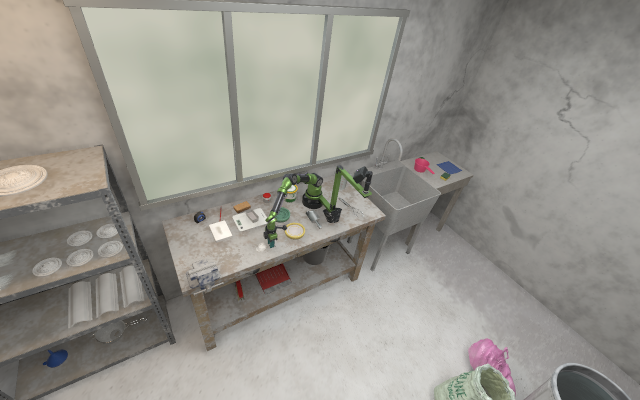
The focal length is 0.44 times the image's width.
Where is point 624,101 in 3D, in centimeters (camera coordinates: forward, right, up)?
(205.9, 211.4, 68.4)

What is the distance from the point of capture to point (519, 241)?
2938mm

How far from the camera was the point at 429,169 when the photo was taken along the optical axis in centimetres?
284.7

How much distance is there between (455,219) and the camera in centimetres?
352.1

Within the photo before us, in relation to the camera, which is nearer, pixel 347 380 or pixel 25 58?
pixel 25 58

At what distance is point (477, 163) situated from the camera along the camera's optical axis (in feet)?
10.176

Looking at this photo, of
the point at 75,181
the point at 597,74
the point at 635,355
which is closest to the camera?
the point at 75,181

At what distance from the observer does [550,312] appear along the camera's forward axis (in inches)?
111.94

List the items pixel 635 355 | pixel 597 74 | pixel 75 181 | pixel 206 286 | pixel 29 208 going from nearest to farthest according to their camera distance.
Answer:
pixel 29 208, pixel 75 181, pixel 206 286, pixel 597 74, pixel 635 355

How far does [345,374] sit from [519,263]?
6.860 ft

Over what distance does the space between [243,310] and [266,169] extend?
108.6 cm

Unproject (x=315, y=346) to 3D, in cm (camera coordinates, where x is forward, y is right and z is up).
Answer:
(235.5, -3.6, -116.3)

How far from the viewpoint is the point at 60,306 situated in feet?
5.950

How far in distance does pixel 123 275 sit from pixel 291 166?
138.1 centimetres

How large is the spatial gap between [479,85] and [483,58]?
23.7 cm

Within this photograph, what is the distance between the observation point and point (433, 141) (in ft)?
10.452

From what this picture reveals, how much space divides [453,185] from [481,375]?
5.340ft

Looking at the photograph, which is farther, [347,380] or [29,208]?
[347,380]

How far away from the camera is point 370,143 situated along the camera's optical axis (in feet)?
8.603

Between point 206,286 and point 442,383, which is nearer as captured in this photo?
point 206,286

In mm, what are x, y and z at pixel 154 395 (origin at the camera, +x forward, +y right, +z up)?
(1991, -1111, -1312)

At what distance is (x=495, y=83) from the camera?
274.6cm

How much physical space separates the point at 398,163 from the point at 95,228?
2.496 meters
